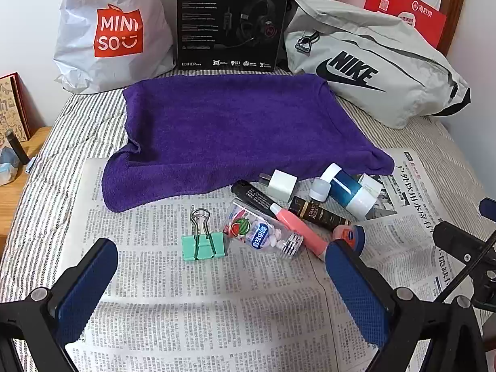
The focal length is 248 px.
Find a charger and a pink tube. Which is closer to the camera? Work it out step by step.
Charger: at (283, 184), depth ≈ 27.8 cm
Pink tube: at (299, 228), depth ≈ 24.7 cm
Depths: 24.7 < 27.8
Closer: pink tube
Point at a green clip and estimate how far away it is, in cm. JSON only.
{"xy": [202, 241], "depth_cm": 23.6}
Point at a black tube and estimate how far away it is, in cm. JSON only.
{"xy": [319, 215], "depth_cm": 27.0}
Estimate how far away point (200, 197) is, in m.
0.290
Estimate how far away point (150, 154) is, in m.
0.319
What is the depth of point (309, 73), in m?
0.465
